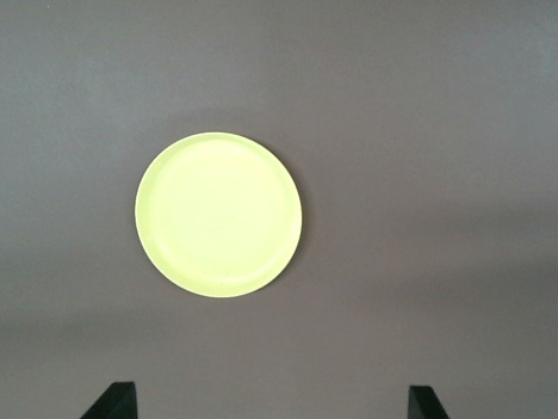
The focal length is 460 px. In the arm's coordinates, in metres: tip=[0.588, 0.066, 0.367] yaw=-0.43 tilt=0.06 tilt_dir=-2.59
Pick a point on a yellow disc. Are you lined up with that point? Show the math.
Yellow disc: at (218, 213)
Going straight down, the gripper lands at: (305, 226)
Error right in the picture ≈ -0.100 m
Error up in the picture ≈ 0.017 m
Picture right, in the arm's axes = (cos(yaw), sin(yaw)) = (cos(-0.43), sin(-0.43)) = (0.909, -0.417)
Picture up, in the arm's axes = (-sin(yaw), cos(yaw)) = (0.417, 0.909)
Move = error right × picture right + error up × picture up = -0.100 × (0.909, -0.417) + 0.017 × (0.417, 0.909) = (-0.084, 0.057) m
Target = tip + move = (0.588, 0.066) + (-0.084, 0.057) = (0.504, 0.123) m
Length of the move = √((-0.084)² + 0.057²) = 0.102 m
Lined up (within 0.02 m)? 0.102 ≥ 0.02, so no
